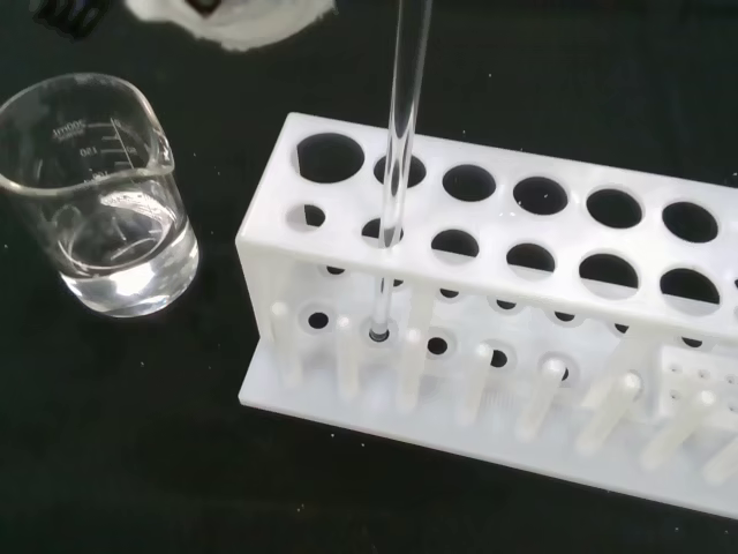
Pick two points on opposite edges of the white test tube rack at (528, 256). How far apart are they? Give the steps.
Actual size ≈ 13.0 cm
Edge pixels: (472, 456), (528, 154)
Apparent size = √((528 − 472)² + (456 − 154)²) = 307 px
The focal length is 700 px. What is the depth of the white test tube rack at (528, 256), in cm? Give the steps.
Distance from the camera = focal length × actual size ÷ apparent size = 700 × 13.0 ÷ 307 = 29.6 cm
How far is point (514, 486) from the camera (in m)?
0.302
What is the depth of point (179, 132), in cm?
41.4
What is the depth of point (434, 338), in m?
0.337
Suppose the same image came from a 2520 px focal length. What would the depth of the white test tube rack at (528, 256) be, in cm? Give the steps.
Distance from the camera = focal length × actual size ÷ apparent size = 2520 × 13.0 ÷ 307 = 106.7 cm
